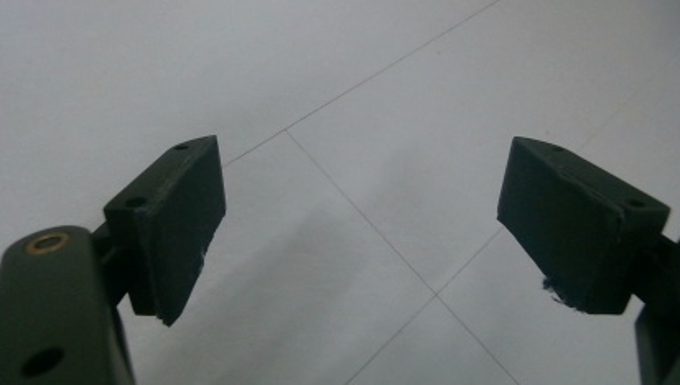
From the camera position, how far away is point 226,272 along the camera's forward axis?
129 mm

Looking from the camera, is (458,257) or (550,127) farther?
(550,127)

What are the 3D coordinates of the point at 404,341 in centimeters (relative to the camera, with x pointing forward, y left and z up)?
(12.4, -2.2, -5.2)

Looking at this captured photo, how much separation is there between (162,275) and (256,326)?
2.30 inches

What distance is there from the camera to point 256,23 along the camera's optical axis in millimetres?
186

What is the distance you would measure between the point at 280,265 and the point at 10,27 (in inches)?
6.86

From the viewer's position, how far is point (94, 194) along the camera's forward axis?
13.6 centimetres

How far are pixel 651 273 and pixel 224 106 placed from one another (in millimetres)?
155

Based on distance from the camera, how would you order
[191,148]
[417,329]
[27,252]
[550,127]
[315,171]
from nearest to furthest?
[27,252], [191,148], [417,329], [315,171], [550,127]

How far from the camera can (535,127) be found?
172 millimetres

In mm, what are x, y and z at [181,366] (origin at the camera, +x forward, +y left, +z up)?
(114, 51, -56)

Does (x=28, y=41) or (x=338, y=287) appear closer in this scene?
(x=338, y=287)

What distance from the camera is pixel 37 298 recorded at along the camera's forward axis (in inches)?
2.13

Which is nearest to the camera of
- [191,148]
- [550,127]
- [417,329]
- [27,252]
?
[27,252]

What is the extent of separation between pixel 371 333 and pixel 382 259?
0.027 meters

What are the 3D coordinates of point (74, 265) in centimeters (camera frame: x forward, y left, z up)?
(6.1, 4.5, -1.3)

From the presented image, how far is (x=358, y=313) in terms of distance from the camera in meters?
0.127

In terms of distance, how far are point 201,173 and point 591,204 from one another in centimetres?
8.6

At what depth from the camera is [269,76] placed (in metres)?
0.171

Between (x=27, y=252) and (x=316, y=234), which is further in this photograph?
(x=316, y=234)

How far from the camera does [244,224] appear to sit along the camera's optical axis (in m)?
0.137

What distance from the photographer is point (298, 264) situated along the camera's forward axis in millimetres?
132

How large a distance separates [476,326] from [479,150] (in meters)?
0.077
